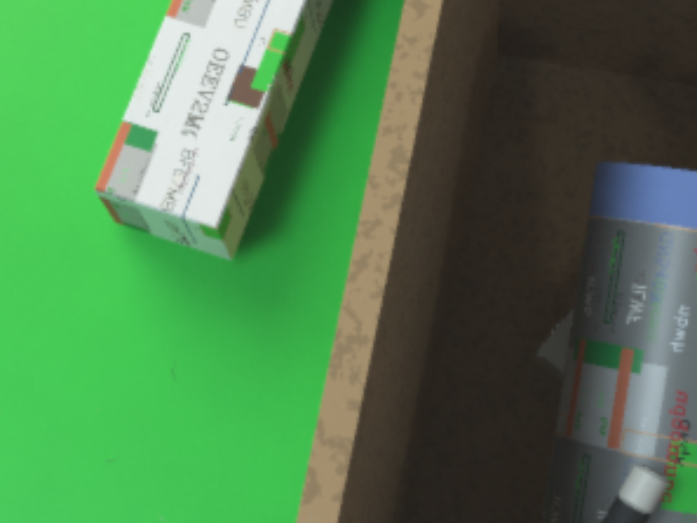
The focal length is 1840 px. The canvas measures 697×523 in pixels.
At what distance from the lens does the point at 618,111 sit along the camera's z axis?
642 mm

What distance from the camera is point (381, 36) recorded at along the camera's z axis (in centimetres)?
66.0

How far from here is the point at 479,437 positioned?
61.4 centimetres

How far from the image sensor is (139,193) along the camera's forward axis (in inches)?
24.00
